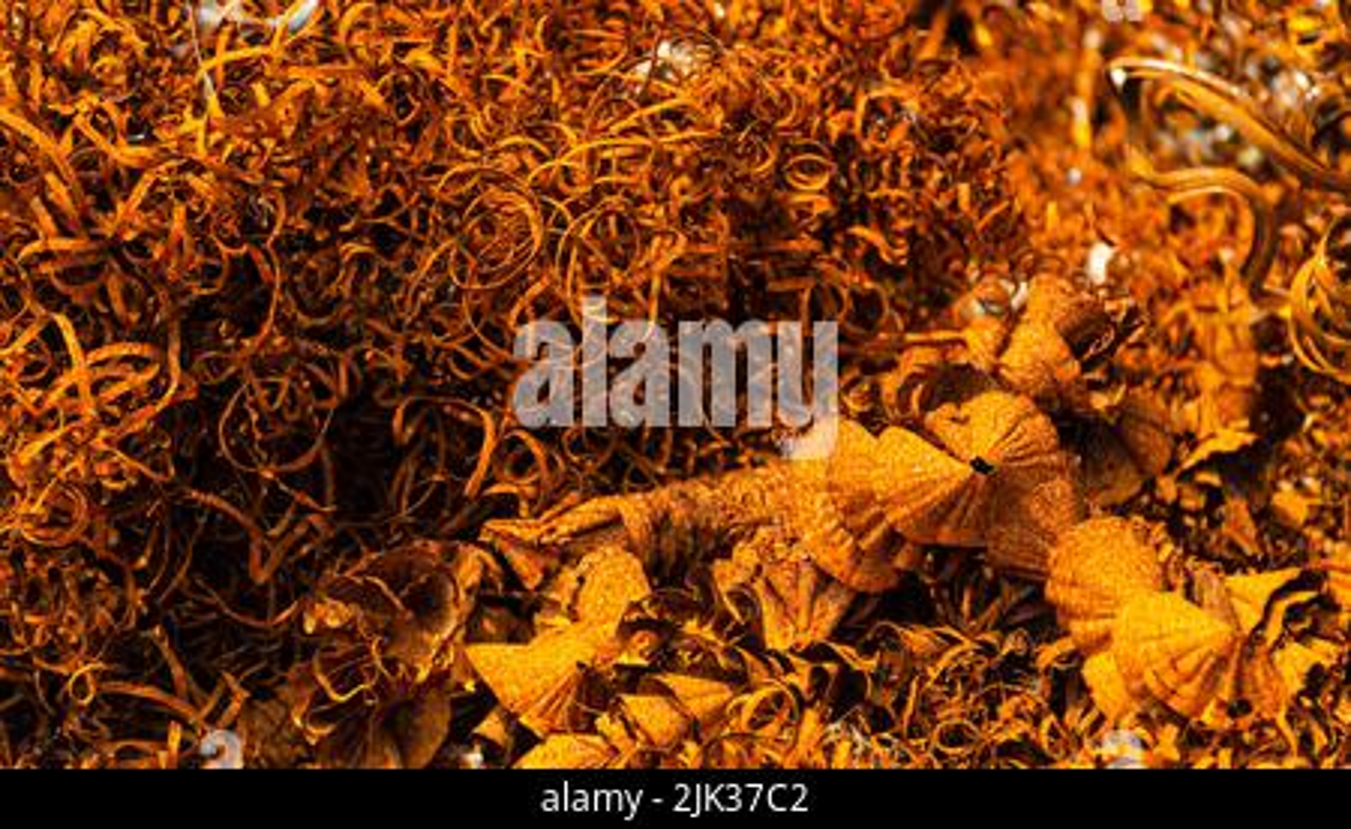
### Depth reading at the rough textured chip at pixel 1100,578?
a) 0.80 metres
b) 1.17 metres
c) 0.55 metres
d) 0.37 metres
d) 0.37 metres

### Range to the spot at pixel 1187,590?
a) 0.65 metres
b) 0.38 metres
b) 0.38 metres

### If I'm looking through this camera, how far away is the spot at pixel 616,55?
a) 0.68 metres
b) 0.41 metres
b) 0.41 metres

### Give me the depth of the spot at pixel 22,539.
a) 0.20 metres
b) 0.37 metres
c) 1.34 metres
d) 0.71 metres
b) 0.37 metres

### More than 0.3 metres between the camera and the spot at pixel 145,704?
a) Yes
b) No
a) Yes

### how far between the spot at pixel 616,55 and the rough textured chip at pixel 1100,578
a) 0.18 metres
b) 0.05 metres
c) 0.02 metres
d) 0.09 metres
d) 0.09 metres

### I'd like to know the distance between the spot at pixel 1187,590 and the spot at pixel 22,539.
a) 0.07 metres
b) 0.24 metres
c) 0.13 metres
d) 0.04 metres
c) 0.13 metres

